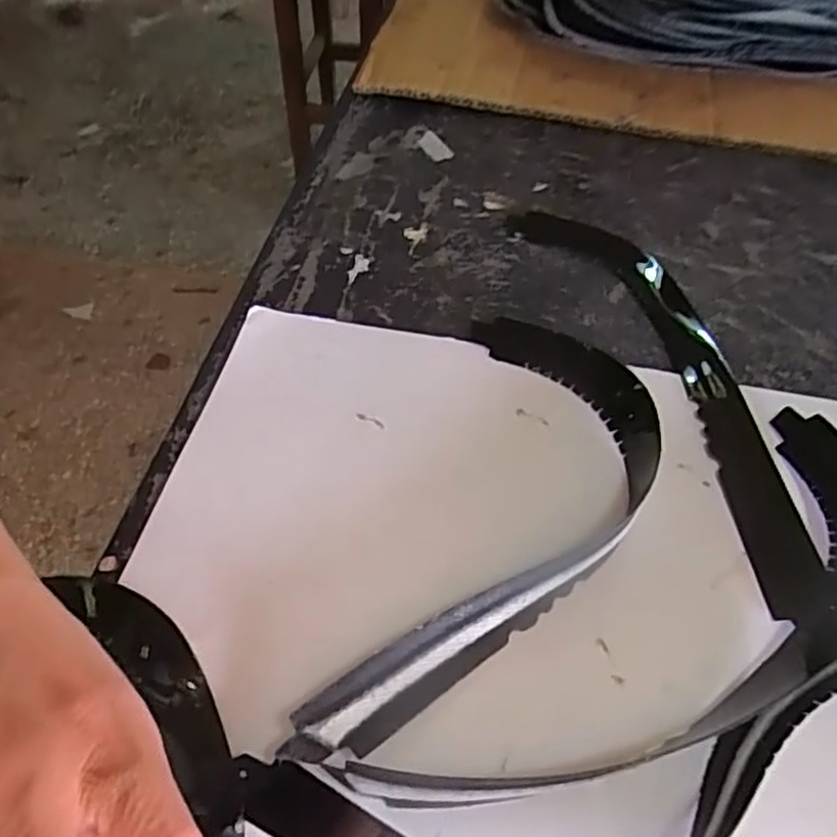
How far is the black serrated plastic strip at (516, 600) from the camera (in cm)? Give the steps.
Endpoints: (556, 332), (357, 757)
Actual size ≈ 14.0 cm
Apparent size = √((556 − 357)² + (757 − 332)²) = 469 px
Focal length ≈ 680 px
Depth = focal length × actual size ÷ apparent size = 680 × 14.0 ÷ 469 = 20.3 cm
